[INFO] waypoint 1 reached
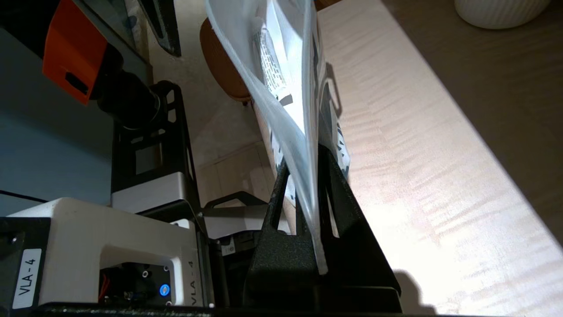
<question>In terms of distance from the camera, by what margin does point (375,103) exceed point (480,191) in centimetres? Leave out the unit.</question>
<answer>6.5</answer>
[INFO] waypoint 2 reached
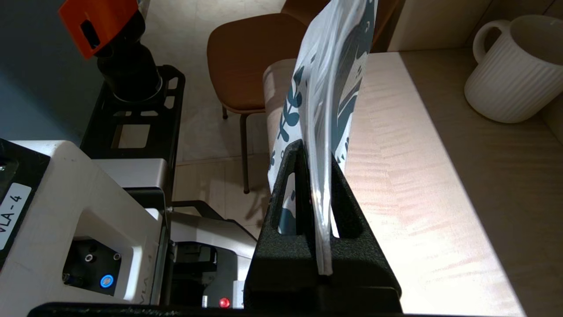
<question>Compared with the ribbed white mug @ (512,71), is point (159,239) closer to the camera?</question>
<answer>no</answer>
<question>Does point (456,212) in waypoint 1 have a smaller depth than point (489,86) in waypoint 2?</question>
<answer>yes</answer>
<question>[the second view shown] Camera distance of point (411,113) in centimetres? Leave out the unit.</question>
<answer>38.0</answer>
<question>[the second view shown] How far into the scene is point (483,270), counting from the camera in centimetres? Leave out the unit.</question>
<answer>27.4</answer>
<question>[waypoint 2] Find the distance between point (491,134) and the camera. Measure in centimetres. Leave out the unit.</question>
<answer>36.1</answer>
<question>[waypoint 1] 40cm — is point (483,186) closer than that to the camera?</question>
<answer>yes</answer>
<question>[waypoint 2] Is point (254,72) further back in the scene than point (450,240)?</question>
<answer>yes</answer>
